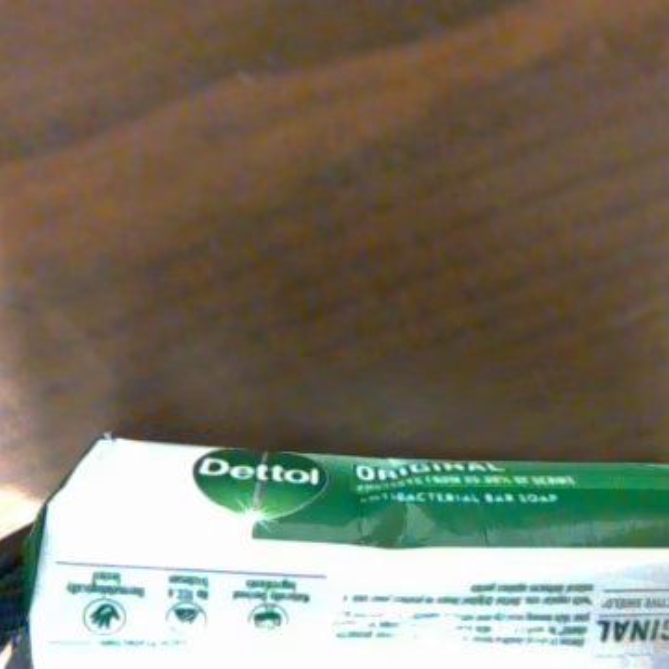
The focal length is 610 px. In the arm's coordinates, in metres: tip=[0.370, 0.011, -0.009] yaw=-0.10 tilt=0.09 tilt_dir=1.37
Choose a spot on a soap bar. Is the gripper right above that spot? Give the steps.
Soap bar: at (235, 556)
Going straight down, the gripper lands at: (379, 553)
Gap right in the picture ≈ -0.018 m
Gap up in the picture ≈ 0.016 m
Picture right, in the arm's axes = (cos(yaw), sin(yaw)) = (cos(-0.10), sin(-0.10)) = (0.995, -0.100)
Picture up, in the arm's axes = (-sin(yaw), cos(yaw)) = (0.100, 0.995)
Move = gap right × picture right + gap up × picture up = -0.018 × (0.995, -0.100) + 0.016 × (0.100, 0.995) = (-0.016, 0.018) m
New position = tip + move = (0.370, 0.011) + (-0.016, 0.018) = (0.354, 0.029) m
Distance to move = √((-0.016)² + 0.018²) = 0.024 m
Lined up (within 0.02 m)? 0.024 ≥ 0.02, so no
